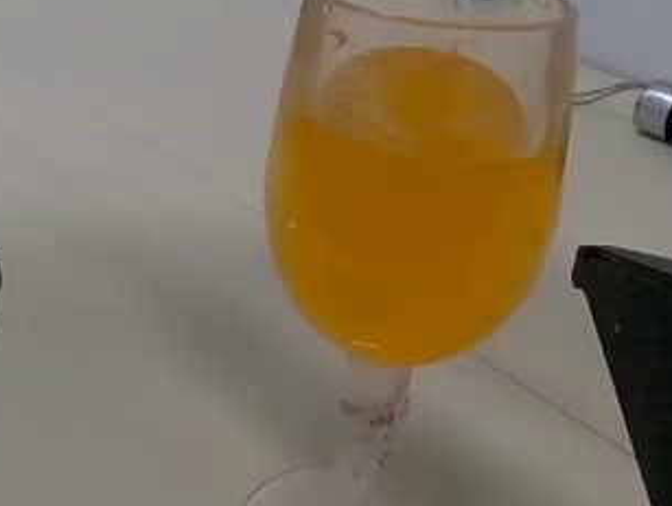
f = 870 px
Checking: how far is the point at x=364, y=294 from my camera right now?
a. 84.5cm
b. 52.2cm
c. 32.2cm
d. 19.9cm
d
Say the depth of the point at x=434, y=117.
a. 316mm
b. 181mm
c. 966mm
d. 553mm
b
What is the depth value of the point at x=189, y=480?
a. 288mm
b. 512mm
a
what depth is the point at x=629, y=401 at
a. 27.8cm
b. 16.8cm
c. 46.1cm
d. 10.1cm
d
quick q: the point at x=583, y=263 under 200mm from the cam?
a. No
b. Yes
b
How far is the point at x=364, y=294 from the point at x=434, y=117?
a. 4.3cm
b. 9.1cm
a
